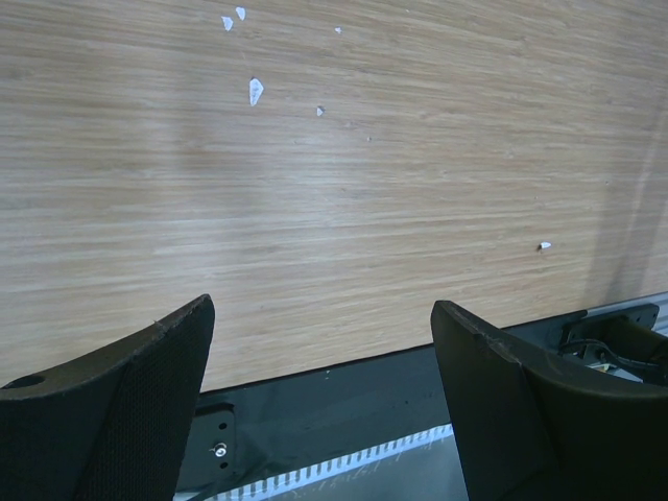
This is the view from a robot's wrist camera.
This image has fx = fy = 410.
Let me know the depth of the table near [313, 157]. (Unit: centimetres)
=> Its depth is about 29.6 cm.
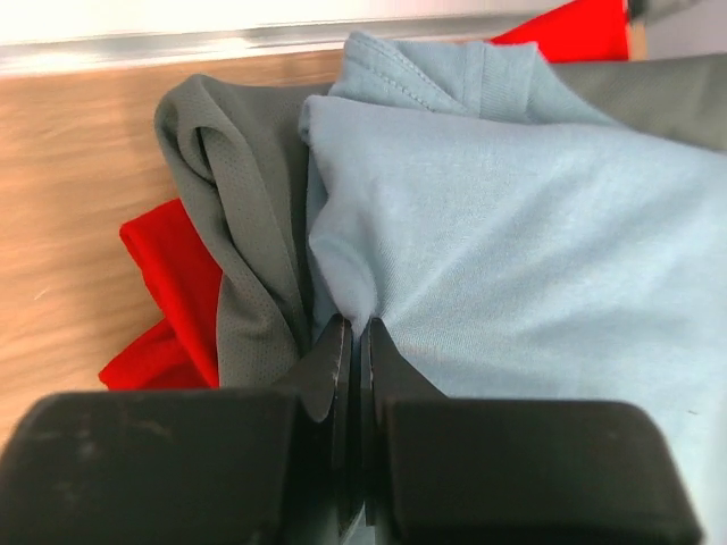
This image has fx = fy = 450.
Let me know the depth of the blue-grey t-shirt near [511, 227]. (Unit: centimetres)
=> Its depth is about 16.3 cm.
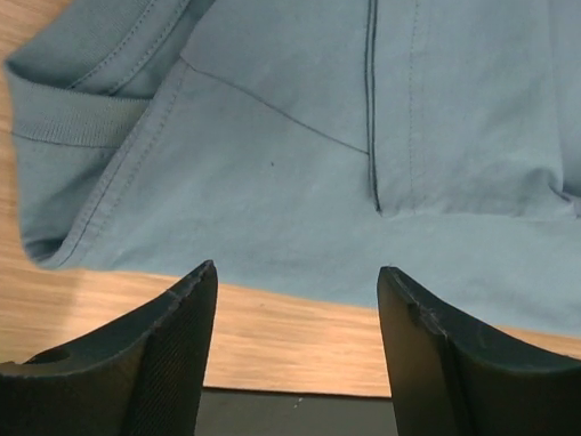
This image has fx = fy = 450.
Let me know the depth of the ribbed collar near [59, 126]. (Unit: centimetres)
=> Its depth is about 16.4 cm.
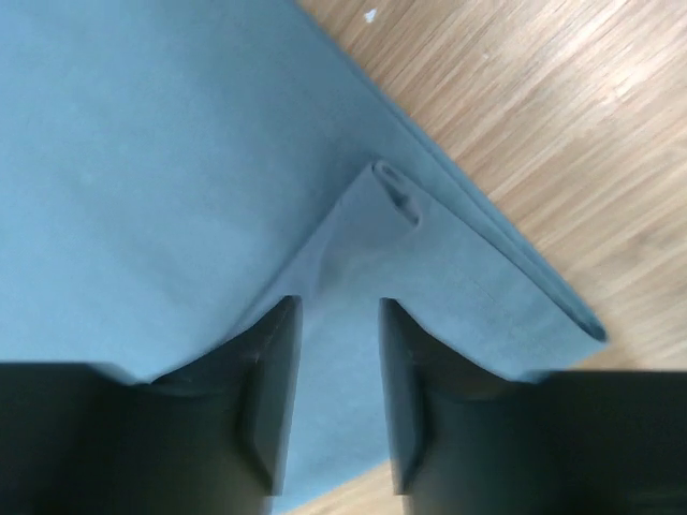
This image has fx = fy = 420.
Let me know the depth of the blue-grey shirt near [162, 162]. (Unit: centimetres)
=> Its depth is about 17.0 cm.
